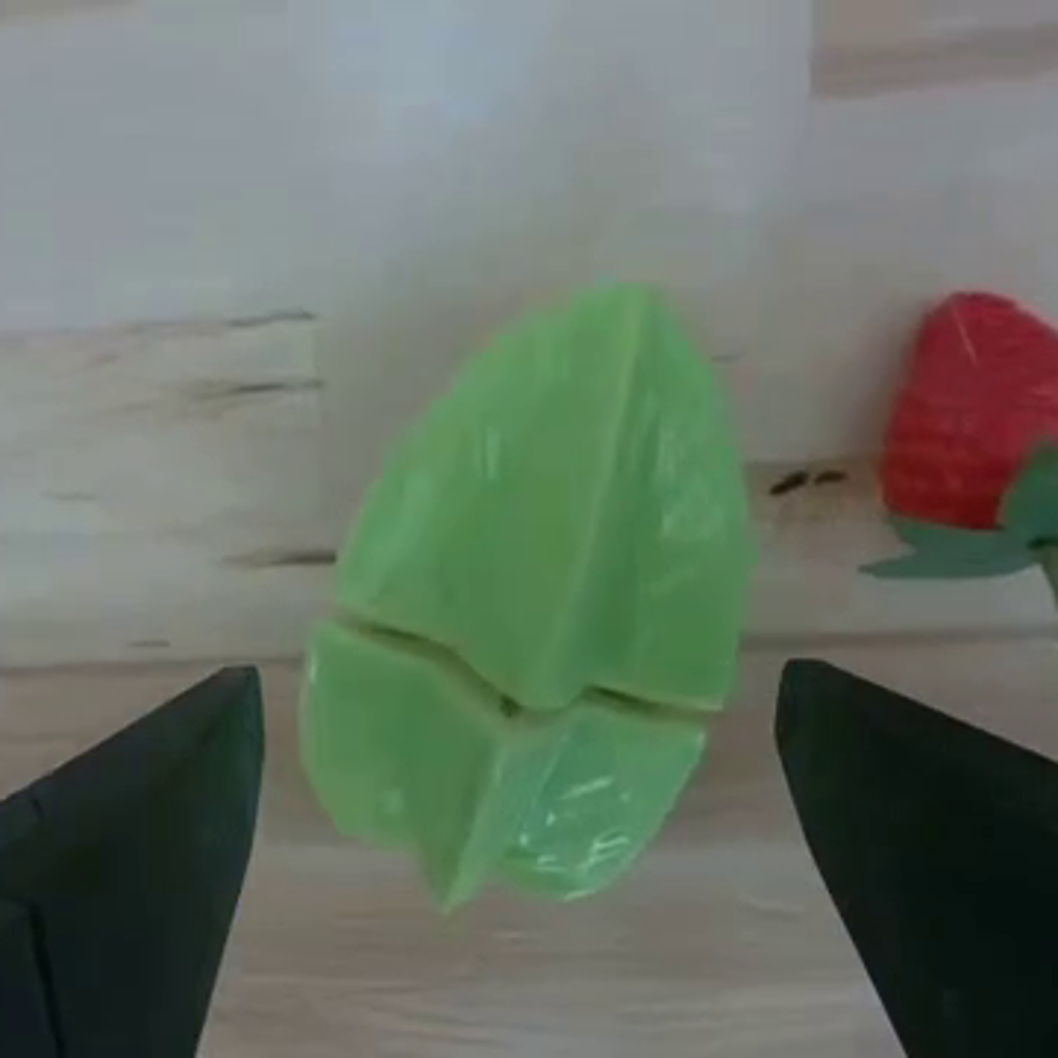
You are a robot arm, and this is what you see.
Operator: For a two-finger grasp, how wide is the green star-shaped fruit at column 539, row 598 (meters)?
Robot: I'd put it at 0.048 meters.
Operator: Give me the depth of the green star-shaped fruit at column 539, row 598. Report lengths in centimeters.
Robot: Around 10.2 centimeters.
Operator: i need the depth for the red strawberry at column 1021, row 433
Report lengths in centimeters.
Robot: The red strawberry at column 1021, row 433 sits about 10.9 centimeters away.
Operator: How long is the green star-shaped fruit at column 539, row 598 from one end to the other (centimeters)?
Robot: Probably 6.9 centimeters.
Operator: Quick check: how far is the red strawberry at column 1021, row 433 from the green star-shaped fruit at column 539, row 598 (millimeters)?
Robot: It's about 59 millimeters.
